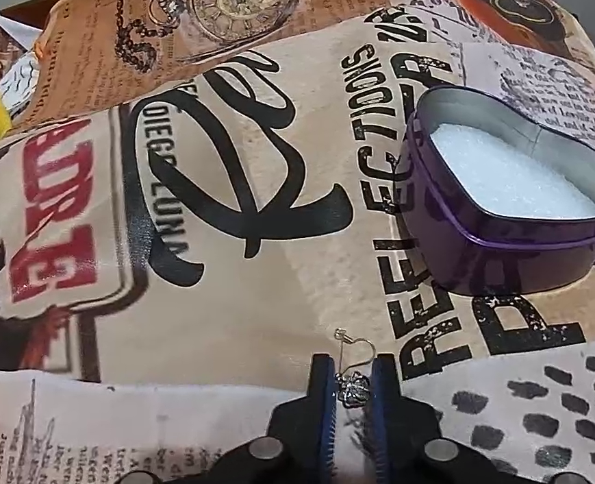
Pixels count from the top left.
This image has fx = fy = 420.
Out of the little silver earring located at 355,386 and the printed bedspread located at 245,260, closest to the camera is the little silver earring.
The heart tin located at 512,232 has a depth from the camera of 11.7 cm.
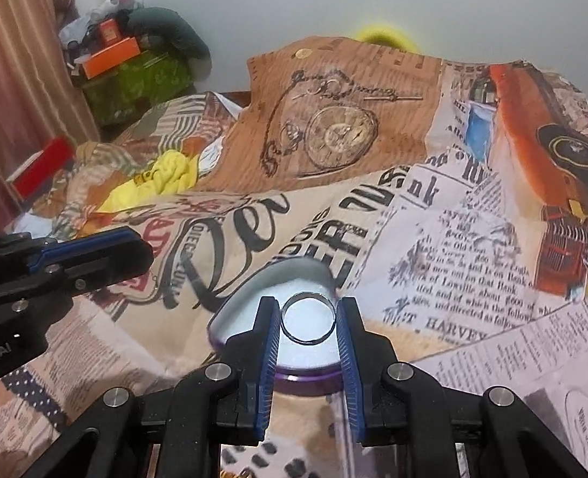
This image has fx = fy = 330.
Out of point 267,254 and point 237,183, closest to the camera is point 267,254.
Point 117,232 has a depth from the camera of 14.6 cm.
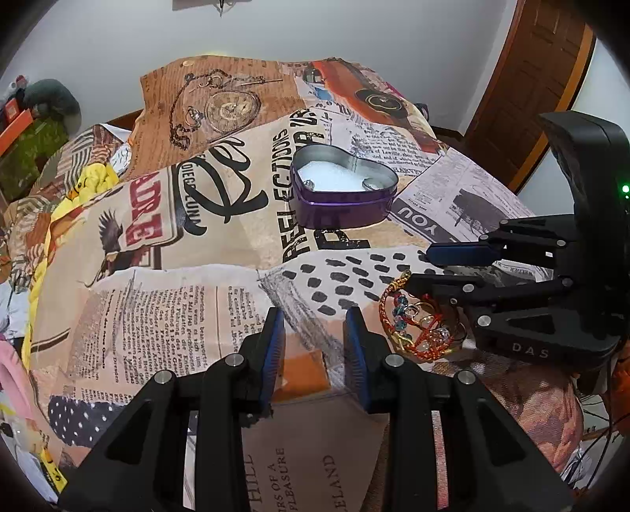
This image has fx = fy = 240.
Out of point 228,394 and the printed bedspread located at 165,284, closest to the camera is point 228,394.
Point 298,340 has a depth from the camera of 13.4 cm.
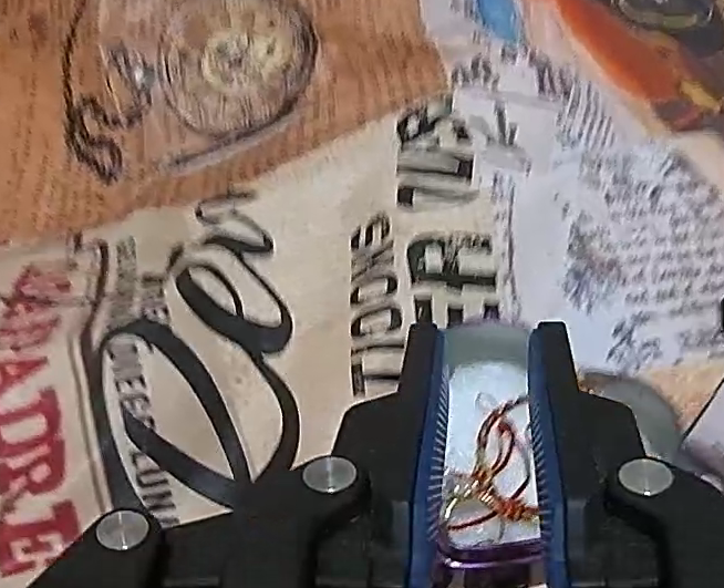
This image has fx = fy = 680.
Out of the bed located at 226,237 and the tin located at 481,553, closest to the camera is the tin.
Point 304,343 has a depth from the camera of 30.6 cm.
